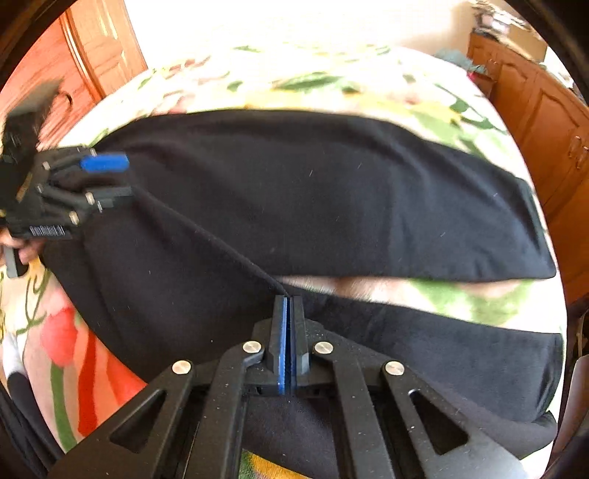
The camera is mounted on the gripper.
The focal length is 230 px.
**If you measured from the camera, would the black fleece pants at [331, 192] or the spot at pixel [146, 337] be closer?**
The spot at pixel [146, 337]

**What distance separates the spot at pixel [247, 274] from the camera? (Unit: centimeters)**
15.9 centimeters

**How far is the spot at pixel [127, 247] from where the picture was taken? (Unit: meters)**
0.185 meters

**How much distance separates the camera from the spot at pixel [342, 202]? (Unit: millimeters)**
180 millimeters

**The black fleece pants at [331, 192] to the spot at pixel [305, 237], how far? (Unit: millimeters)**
49 millimeters

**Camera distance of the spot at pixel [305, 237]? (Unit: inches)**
6.7 inches

